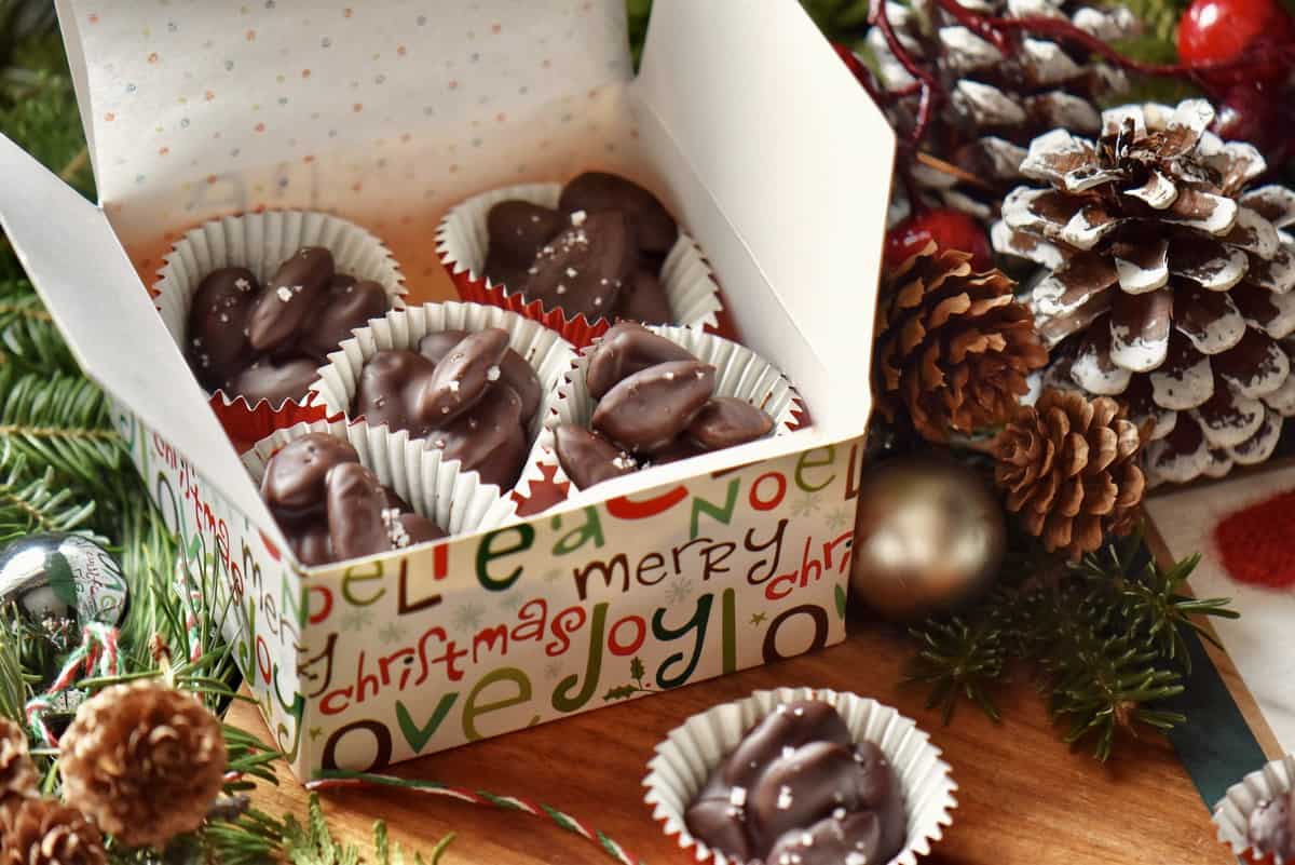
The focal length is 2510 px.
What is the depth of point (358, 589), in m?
0.457
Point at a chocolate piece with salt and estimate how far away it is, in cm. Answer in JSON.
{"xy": [784, 737], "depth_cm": 46.8}
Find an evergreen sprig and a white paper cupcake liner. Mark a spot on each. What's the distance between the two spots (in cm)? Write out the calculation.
Evergreen sprig: pixel (1073, 642), depth ≈ 50.9 cm
White paper cupcake liner: pixel (576, 330), depth ≈ 55.5 cm
Offset across the image ≈ 12.1 cm
Depth offset = 55.5 - 50.9 = 4.6 cm
Straight-line distance = √(offset across the image² + depth offset²) = √(12.1² + 4.6²) = 12.9 cm
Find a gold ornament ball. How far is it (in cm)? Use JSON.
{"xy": [925, 538], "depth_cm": 50.9}
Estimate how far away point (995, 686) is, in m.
0.513
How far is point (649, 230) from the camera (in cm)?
57.6
